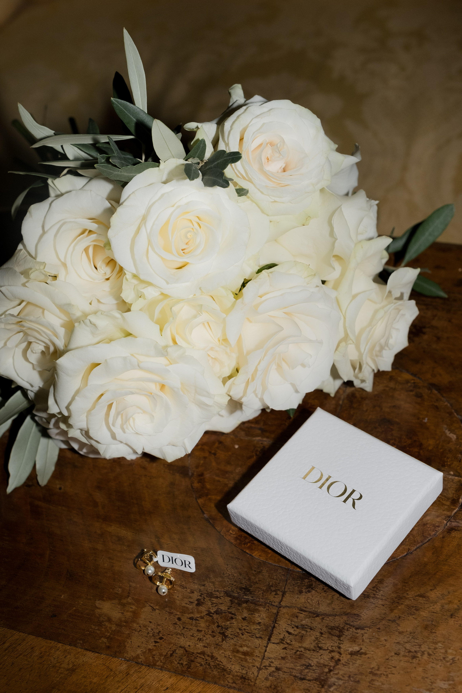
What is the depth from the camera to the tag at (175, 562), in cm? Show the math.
Edge pixels: (157, 557), (195, 565)
Real size parallel to the image plane ≈ 2.4 cm
Size in the image = √((195 - 157)² + (565 - 557)²) = 39 px
Focal length ≈ 920 px
Distance = focal length × real size / size in the image = 920 × 2.4 / 39 = 56.6 cm
